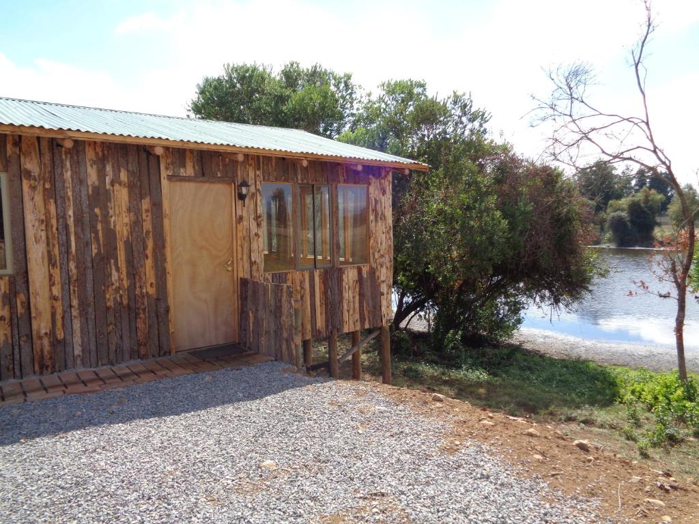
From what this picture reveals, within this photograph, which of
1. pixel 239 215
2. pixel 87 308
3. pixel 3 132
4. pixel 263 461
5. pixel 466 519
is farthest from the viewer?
pixel 239 215

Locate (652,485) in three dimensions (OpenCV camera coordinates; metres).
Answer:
(2.03, 1.49, 3.46)

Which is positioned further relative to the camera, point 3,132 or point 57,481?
point 3,132

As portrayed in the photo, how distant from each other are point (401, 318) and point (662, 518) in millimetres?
11713

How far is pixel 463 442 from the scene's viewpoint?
12.8 feet

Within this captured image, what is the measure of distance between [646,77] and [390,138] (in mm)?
6789

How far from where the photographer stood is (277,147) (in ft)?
21.7

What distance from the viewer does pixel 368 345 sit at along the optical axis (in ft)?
48.7

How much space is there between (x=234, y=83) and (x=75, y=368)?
72.3 feet

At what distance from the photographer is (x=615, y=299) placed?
22672mm

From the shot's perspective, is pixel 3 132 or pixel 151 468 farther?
pixel 3 132

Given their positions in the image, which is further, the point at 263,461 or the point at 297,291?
the point at 297,291

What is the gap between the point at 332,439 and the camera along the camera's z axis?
3828mm

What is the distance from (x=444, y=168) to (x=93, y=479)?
12017mm

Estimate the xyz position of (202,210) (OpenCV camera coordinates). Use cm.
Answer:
(-180, -63, 633)

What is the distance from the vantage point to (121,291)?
5719 mm

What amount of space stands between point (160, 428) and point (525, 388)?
8205mm

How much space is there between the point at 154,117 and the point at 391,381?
6.64 m

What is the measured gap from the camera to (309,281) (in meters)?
7.32

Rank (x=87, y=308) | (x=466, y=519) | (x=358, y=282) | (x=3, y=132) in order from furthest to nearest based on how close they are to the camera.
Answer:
(x=358, y=282) → (x=87, y=308) → (x=3, y=132) → (x=466, y=519)

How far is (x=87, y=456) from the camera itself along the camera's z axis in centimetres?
346

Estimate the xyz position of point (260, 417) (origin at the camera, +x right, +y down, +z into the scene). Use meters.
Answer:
(-0.73, 1.27, 4.25)

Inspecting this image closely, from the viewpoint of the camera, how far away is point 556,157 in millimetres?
11727
